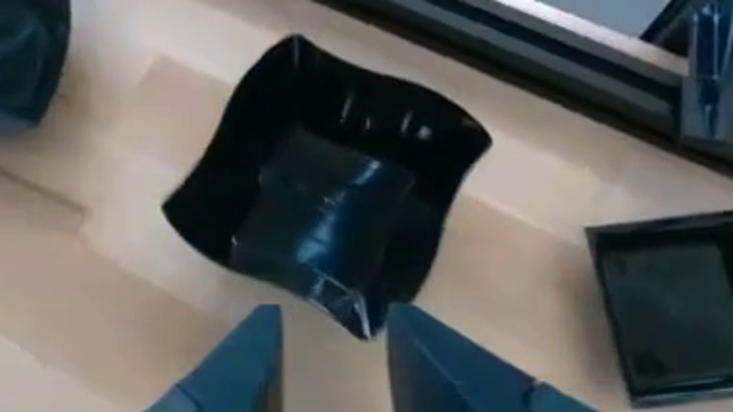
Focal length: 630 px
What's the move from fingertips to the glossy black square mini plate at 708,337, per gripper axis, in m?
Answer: right: 0.134 meters; down: 0.054 meters; forward: 0.092 meters
